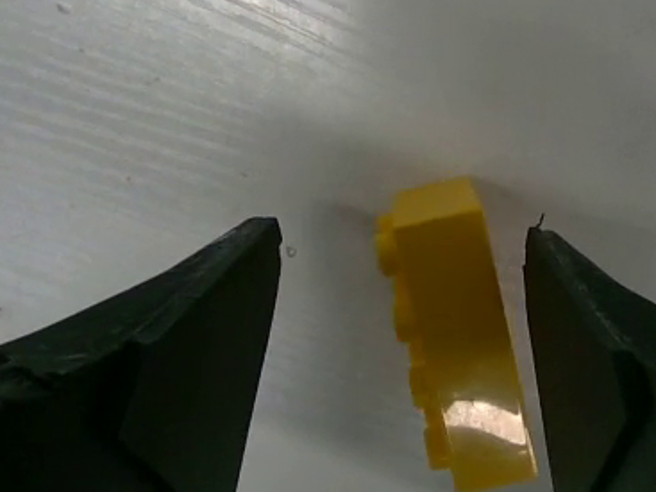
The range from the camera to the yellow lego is 14.7 cm.
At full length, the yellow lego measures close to 6.8 cm.
